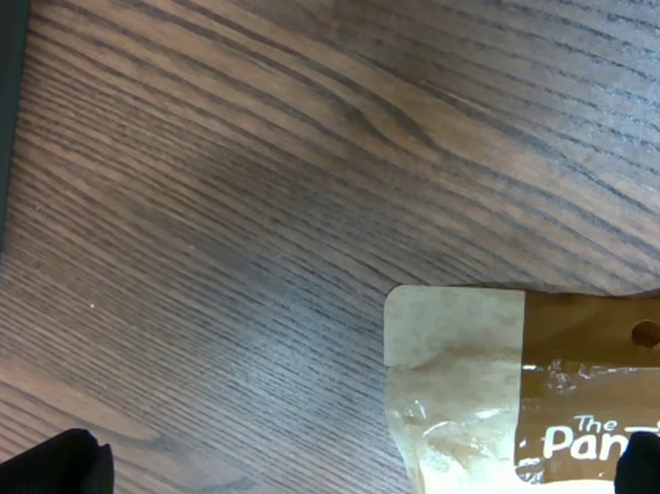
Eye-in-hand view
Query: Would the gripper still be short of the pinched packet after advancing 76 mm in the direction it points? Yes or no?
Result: No
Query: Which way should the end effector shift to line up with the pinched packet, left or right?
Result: Right
